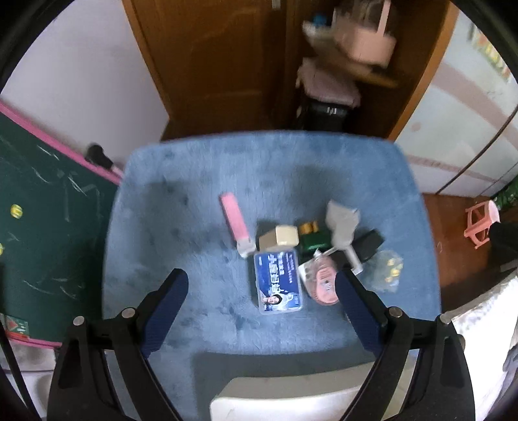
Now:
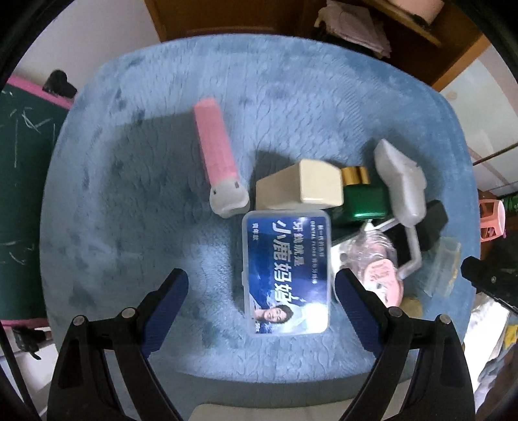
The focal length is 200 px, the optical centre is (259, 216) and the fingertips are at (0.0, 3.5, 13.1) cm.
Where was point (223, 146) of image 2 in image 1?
[240, 221]
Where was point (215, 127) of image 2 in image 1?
[234, 210]
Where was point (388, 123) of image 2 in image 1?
[337, 186]
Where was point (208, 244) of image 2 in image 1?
[236, 271]
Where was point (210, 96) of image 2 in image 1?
[228, 190]
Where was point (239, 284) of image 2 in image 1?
[254, 291]
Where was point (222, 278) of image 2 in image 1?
[245, 289]
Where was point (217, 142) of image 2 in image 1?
[236, 219]
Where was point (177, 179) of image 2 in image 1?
[216, 238]
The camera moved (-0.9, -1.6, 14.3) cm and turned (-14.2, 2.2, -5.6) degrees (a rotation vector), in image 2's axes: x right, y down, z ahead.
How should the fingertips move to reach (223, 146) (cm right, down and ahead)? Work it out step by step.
Same point in image 1: (240, 221)
Lens distortion: too large to triangulate
Depth by eye ≈ 13.6 cm
Right of the camera ≈ -2.6 cm
Down from the camera ≈ -5.0 cm
From the fingertips = (right, down, depth) − fingertips = (-2.6, -5.0, 13.6) − (0.0, 3.5, 13.1) = (-2.6, -8.5, 0.5) cm
Between the fingers? no
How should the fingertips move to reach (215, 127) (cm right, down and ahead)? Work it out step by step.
Same point in image 1: (234, 210)
Lens distortion: too large to triangulate
Depth by eye ≈ 13.9 cm
Right of the camera ≈ -3.4 cm
Down from the camera ≈ -6.8 cm
From the fingertips = (right, down, depth) − fingertips = (-3.4, -6.8, 13.9) − (0.0, 3.5, 13.1) = (-3.4, -10.3, 0.8) cm
Between the fingers? no
